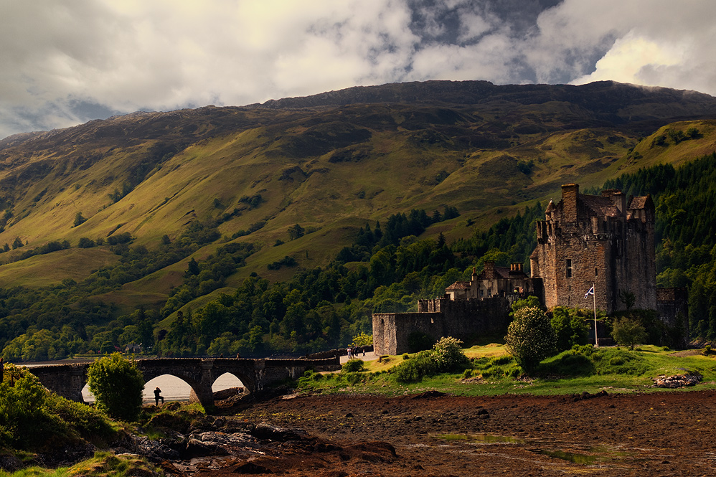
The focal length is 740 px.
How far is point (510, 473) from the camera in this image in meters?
42.0

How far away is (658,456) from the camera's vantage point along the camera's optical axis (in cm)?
4400

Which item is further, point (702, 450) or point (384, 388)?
point (384, 388)

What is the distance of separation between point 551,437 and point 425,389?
2483 cm

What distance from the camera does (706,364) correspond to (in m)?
66.6

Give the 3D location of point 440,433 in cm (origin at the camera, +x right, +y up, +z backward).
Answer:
(656, -1546, -5838)

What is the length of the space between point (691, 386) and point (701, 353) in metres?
12.3

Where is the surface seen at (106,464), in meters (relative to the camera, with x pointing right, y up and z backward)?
(-12.48, -11.21, -36.56)

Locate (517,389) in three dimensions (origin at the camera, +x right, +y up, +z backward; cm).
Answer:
(1526, -1447, -7044)

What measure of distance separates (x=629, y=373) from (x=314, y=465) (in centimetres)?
3553

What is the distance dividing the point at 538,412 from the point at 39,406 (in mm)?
38777

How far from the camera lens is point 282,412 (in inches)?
2987

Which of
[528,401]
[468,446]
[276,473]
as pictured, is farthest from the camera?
[528,401]

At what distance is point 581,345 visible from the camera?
76.9m

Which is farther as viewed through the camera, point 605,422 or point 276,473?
point 605,422

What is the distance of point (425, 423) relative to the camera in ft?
206

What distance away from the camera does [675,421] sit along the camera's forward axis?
52.6 m

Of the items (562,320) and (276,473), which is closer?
(276,473)

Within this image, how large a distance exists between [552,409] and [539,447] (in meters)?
12.7

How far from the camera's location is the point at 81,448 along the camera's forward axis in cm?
4078

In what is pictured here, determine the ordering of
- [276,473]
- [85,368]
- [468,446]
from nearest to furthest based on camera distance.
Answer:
[276,473] → [468,446] → [85,368]

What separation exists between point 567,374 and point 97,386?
141 ft

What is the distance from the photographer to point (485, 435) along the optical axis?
2215 inches
